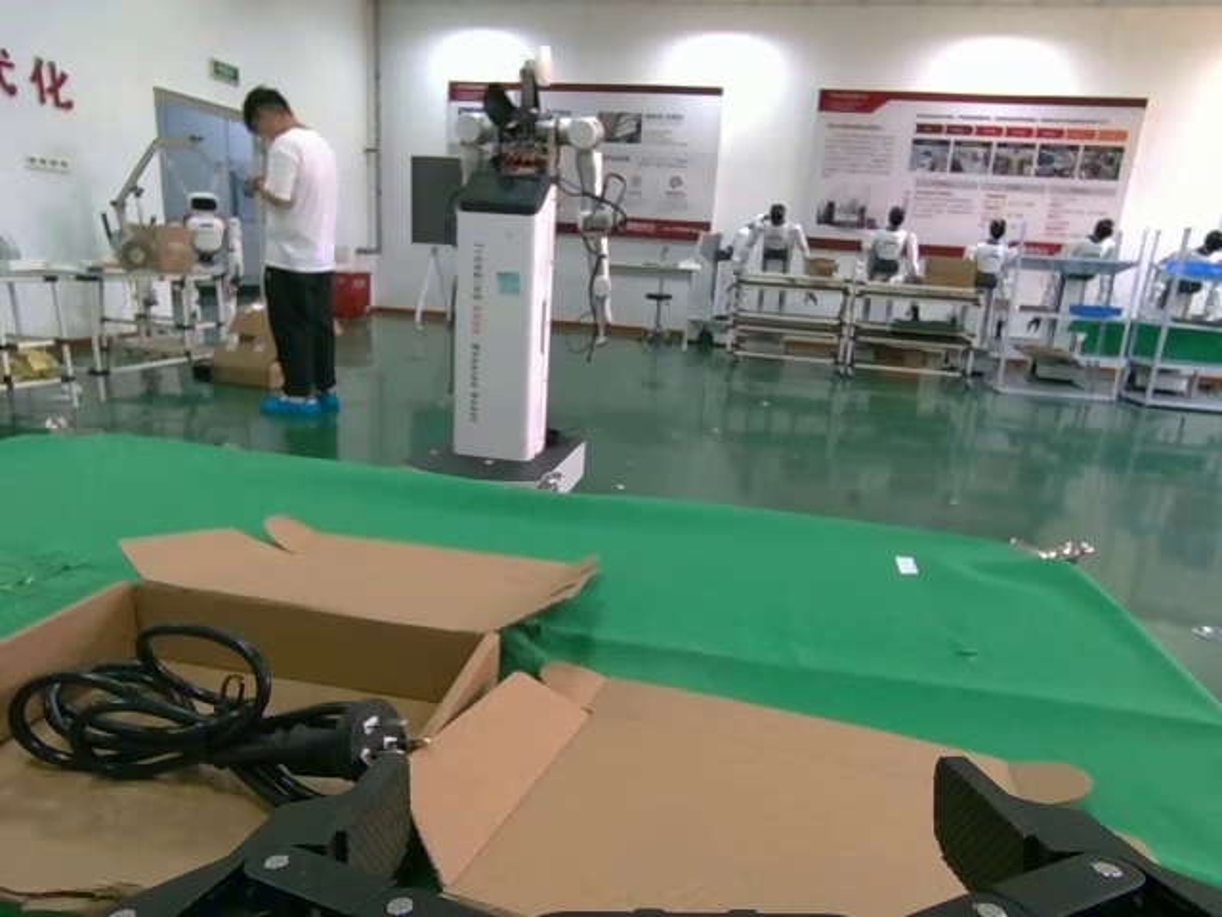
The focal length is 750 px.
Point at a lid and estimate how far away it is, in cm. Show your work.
Location: (388, 581)
Endpoints: (125, 541), (562, 601)
Size in the image = √((562 − 125)² + (601 − 541)²) = 441 px
True size ≈ 33.4 cm
Distance from the camera = focal length × true size ÷ size in the image = 750 × 33.4 ÷ 441 = 56.8 cm
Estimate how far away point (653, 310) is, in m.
6.62
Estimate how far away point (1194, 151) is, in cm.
550.8
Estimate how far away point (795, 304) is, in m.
6.03
